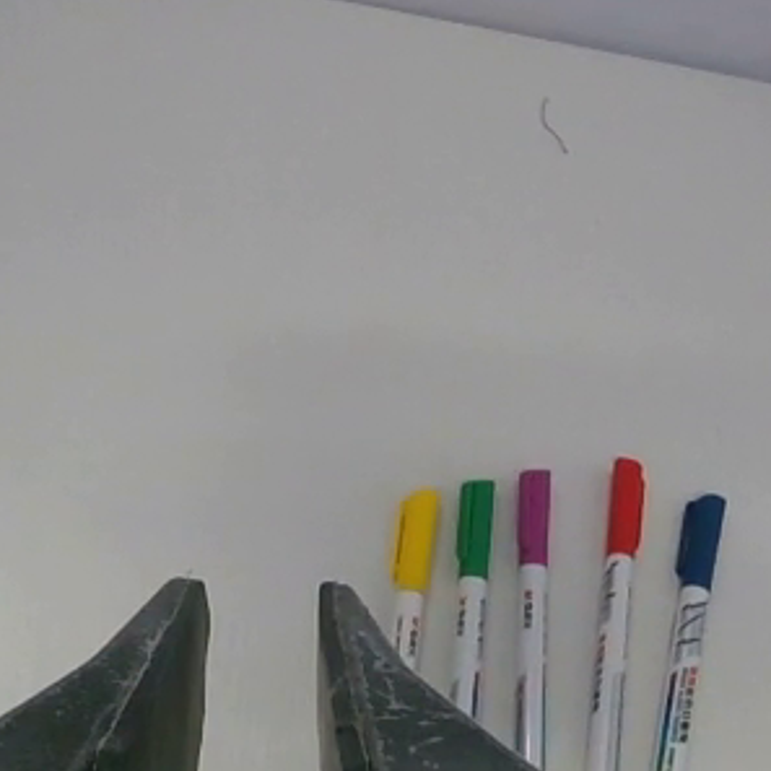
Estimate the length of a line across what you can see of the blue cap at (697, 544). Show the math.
Real span: about 3.7 cm
Endpoints: (691, 583), (707, 493)
Span in pixels = sqrt((707 - 691)^2 + (583 - 493)^2) = 91 px
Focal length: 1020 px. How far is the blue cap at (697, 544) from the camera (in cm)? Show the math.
Depth = focal length * real span / span in pixels = 1020 * 3.7 / 91 = 41.5 cm
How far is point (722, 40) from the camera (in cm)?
50.8
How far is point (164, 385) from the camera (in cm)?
39.8
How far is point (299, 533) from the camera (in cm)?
38.0
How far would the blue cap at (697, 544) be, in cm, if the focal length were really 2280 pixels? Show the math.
Depth = focal length * real span / span in pixels = 2280 * 3.7 / 91 = 92.7 cm
